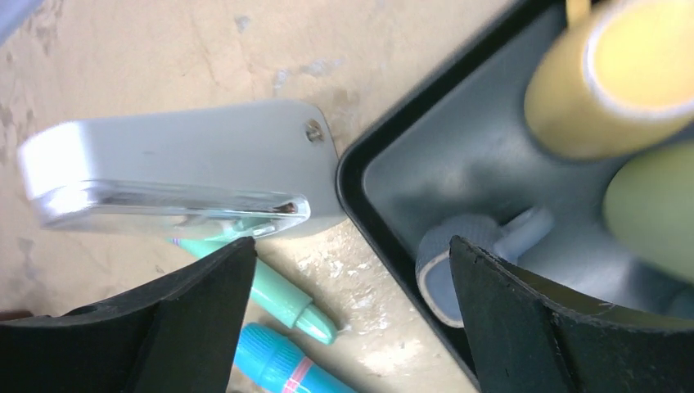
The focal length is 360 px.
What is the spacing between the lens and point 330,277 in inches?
12.58

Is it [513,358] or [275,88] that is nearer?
[513,358]

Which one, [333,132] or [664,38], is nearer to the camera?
[664,38]

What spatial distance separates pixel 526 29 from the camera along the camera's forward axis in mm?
253

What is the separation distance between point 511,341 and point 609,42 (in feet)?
0.463

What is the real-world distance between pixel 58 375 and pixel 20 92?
1.884 ft

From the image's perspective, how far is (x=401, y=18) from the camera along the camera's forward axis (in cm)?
28.4

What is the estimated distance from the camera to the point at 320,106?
1.025ft

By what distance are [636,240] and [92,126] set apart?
0.288 m

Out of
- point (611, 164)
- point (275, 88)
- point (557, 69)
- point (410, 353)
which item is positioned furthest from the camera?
point (275, 88)

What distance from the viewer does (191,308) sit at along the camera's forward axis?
91 millimetres

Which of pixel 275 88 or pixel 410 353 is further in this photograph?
pixel 275 88

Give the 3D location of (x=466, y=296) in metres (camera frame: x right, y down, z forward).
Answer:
(0.040, 0.034, 0.125)

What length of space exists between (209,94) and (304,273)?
0.653 feet

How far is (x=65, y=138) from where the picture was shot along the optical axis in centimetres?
13.6

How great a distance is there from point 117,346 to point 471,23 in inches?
11.46

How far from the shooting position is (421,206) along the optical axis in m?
0.288

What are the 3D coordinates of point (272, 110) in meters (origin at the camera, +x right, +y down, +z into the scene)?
(-0.056, -0.062, 0.245)

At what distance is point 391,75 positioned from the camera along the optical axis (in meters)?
0.290

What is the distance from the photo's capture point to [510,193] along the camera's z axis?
265 millimetres

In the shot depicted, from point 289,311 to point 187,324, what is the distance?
221 mm

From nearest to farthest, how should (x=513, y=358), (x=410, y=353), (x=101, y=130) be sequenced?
1. (x=513, y=358)
2. (x=101, y=130)
3. (x=410, y=353)

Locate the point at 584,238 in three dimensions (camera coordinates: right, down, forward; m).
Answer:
(0.165, 0.026, 0.251)
